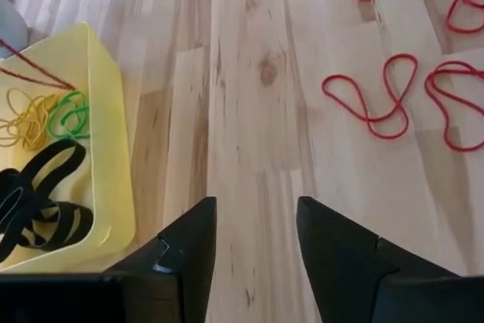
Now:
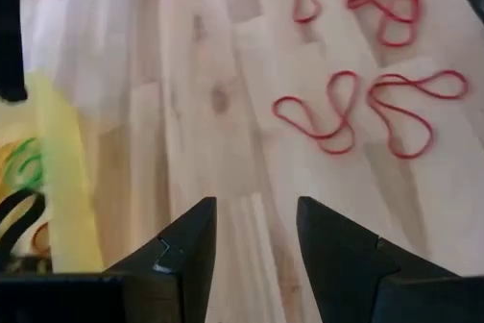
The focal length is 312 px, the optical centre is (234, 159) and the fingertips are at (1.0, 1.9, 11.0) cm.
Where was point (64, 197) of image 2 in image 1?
[105, 150]
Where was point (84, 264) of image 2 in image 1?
[119, 222]
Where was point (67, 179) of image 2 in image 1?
[106, 135]
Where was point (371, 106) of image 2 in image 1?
[429, 93]
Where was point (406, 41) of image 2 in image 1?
[477, 28]
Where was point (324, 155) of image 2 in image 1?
[372, 138]
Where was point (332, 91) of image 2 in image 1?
[388, 74]
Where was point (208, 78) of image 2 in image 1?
[257, 48]
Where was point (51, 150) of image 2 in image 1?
[92, 106]
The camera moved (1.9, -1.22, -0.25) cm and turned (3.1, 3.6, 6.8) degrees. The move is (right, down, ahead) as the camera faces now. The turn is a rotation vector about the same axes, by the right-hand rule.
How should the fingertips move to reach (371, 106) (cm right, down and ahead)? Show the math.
In image 1: (429, 93)
Lens distortion: small, but the shift is too small to rely on once the turn is undone
Estimated depth ≈ 27.6 cm
Right of the camera = (x − centre x) × depth ÷ focal length = (371 − 234) × 27.6 ÷ 312 = 12.1 cm
Down from the camera = (y − centre y) × depth ÷ focal length = (106 − 159) × 27.6 ÷ 312 = -4.7 cm
Offset = (right, down, depth) − fingertips = (12.1, -4.7, 27.6) − (1.0, 1.9, 11.0) = (11.1, -6.6, 16.6) cm
Would closing now pinch that exact spot? no
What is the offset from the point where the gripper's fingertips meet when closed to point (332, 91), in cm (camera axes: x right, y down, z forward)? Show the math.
In image 1: (388, 74)
Lens distortion: small
Corrected for the turn = (388, 74) rotated by (-3.1, -3.6, -6.8) degrees = (353, 78)
Shift in x = 353 − 332 = 21 px
Pixels from centre = 353 − 234 = 119 px
Depth = (focal length × move right − pixels from centre × move ahead) ÷ shift = (312 × 1.9 − 119 × (-0.25)) ÷ 21 = (592.8 − (-29.75)) ÷ 21 = 622.55 ÷ 21 = 29.6 cm
Right of the camera = (x − centre x) × depth ÷ focal length = (332 − 234) × 29.6 ÷ 312 = 9.3 cm
Down from the camera = (y − centre y) × depth ÷ focal length = (91 − 159) × 29.6 ÷ 312 = -6.5 cm
Offset = (right, down, depth) − fingertips = (9.3, -6.5, 29.6) − (1.0, 1.9, 11.0) = (8.3, -8.4, 18.6) cm
Would closing now pinch that exact spot? no
